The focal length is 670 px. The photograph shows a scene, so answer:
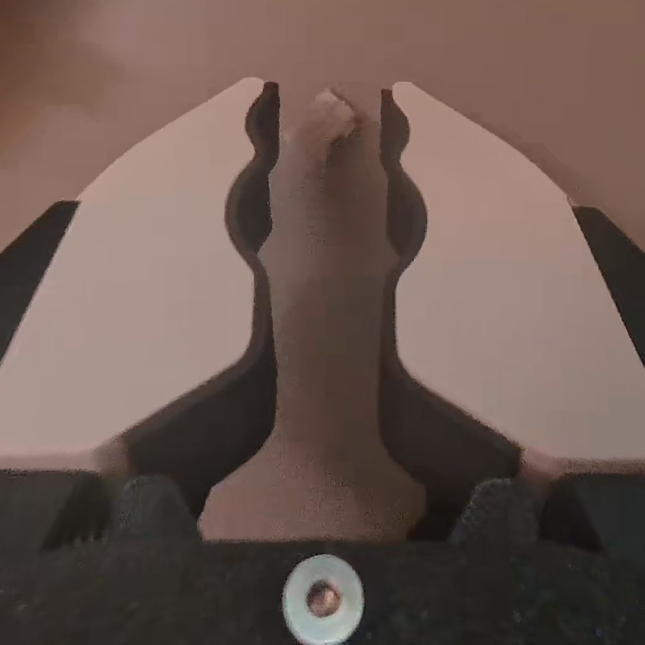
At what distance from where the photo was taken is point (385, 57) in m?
0.154

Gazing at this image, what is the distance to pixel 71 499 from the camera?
6.6 centimetres

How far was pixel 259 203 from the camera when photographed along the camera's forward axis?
4.01 inches

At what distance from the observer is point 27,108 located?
16.2 centimetres

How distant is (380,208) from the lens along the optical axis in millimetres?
166

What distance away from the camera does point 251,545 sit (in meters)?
0.059

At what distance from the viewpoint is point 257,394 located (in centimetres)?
7.9
